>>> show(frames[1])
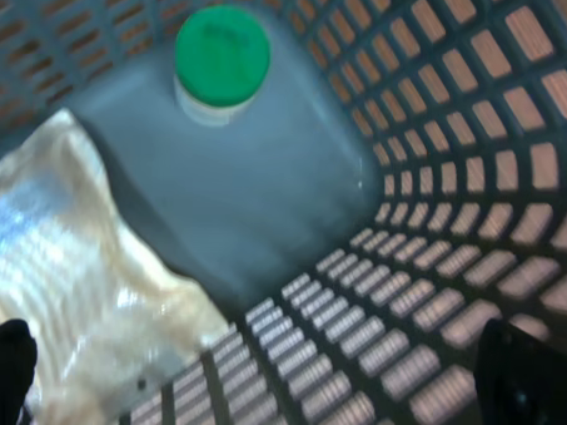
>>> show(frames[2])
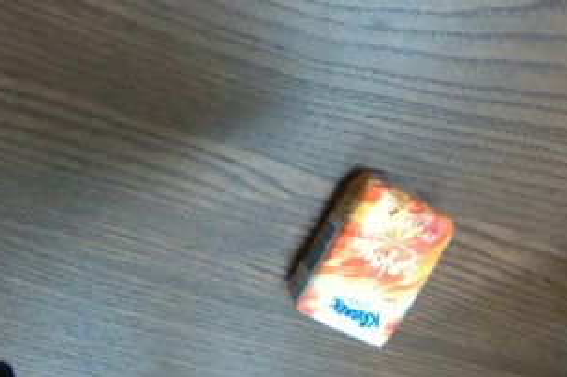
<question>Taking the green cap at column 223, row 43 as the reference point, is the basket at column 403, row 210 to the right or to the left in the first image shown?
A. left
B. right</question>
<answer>B</answer>
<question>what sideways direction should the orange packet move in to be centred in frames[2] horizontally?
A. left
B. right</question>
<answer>A</answer>
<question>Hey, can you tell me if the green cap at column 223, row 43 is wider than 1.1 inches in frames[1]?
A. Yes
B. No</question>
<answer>A</answer>
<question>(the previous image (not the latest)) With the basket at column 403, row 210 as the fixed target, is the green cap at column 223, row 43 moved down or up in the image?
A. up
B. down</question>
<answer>B</answer>
